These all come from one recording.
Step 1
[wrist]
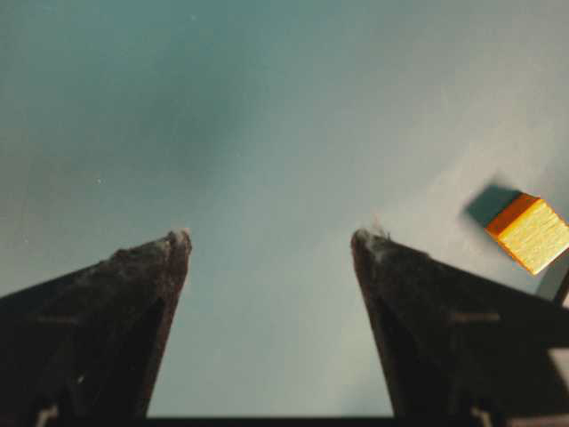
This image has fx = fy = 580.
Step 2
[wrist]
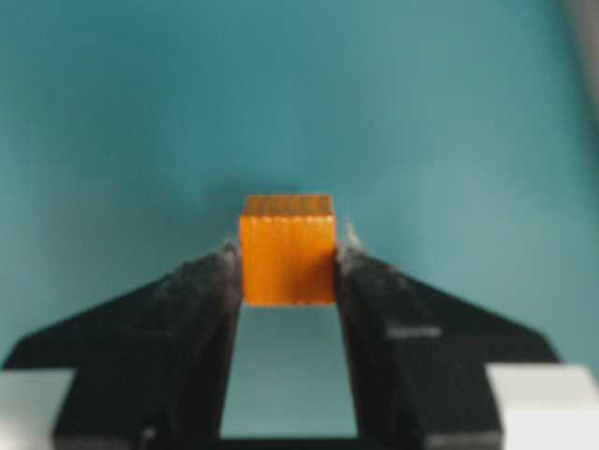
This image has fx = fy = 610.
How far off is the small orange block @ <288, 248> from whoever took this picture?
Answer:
0.151 m
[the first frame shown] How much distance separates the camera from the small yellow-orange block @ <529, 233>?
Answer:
0.263 m
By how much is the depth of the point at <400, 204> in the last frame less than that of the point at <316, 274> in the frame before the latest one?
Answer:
0.082 m
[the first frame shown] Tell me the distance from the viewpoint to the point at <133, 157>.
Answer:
0.287 m
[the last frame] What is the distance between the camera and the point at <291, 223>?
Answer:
0.149 m
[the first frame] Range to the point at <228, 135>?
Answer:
0.283 m
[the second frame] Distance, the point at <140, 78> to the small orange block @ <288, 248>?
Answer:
0.112 m
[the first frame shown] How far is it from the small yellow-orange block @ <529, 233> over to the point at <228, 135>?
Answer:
0.148 m
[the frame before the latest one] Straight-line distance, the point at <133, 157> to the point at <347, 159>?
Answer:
0.106 m
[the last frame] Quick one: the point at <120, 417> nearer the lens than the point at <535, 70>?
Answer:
yes
